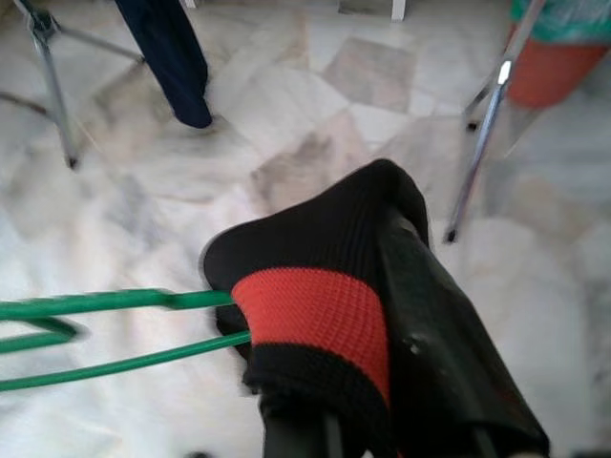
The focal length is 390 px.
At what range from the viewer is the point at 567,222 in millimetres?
896

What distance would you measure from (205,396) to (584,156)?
3.462 ft

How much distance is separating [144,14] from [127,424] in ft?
2.760

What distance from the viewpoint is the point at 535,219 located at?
2.967 ft

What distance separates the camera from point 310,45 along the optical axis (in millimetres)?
1230

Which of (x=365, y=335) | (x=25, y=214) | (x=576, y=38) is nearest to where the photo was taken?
(x=365, y=335)

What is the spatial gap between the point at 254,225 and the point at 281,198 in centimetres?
90.4

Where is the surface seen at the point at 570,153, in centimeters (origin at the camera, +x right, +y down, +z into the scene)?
(65.7, -17.8, 96.6)

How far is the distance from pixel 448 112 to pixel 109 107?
3.348 ft

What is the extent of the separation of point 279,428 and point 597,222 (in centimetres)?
105.5

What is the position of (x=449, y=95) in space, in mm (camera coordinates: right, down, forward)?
(396, -360, 1082)

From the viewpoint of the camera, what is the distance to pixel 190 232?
983mm

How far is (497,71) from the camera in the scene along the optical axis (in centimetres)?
71.2

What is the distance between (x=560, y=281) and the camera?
850 mm

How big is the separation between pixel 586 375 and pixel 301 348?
3.132 ft

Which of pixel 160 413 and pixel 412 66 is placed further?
pixel 412 66

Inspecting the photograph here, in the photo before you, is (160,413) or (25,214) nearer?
(160,413)

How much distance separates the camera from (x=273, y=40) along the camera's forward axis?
1.257 meters

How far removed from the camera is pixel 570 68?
0.876 m

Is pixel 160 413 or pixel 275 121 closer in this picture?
pixel 160 413

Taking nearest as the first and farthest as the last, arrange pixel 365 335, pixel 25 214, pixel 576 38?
pixel 365 335, pixel 576 38, pixel 25 214

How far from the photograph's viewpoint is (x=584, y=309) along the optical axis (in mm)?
828

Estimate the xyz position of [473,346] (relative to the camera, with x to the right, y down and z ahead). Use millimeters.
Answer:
(39, 29, 90)
